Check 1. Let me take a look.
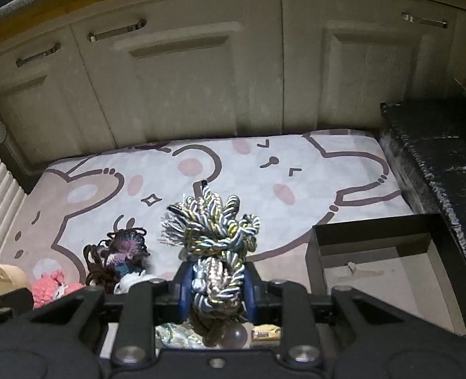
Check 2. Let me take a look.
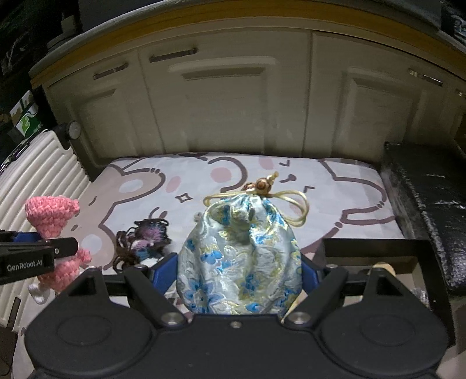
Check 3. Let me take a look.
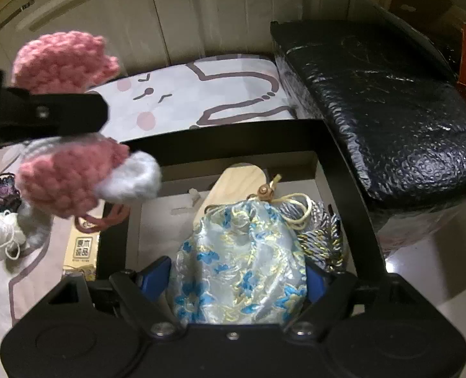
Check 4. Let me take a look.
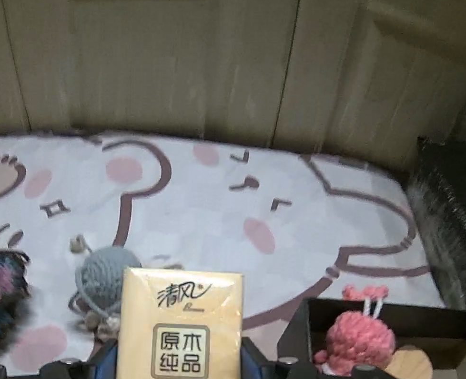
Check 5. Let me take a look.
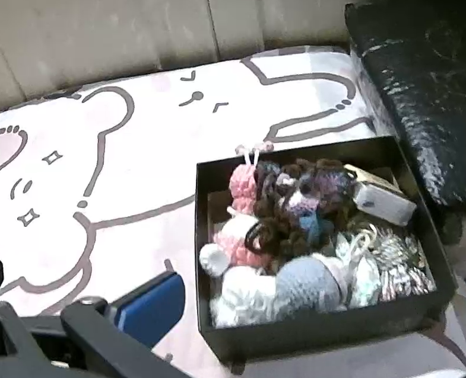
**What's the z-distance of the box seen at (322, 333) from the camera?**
about 33 cm

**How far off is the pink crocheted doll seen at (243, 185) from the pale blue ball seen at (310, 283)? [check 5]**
about 12 cm

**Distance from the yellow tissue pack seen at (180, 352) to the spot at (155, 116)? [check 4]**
about 38 cm

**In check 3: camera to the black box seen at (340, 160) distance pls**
about 19 cm

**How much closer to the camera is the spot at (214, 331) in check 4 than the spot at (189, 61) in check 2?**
23 cm

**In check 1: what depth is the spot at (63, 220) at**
about 48 cm

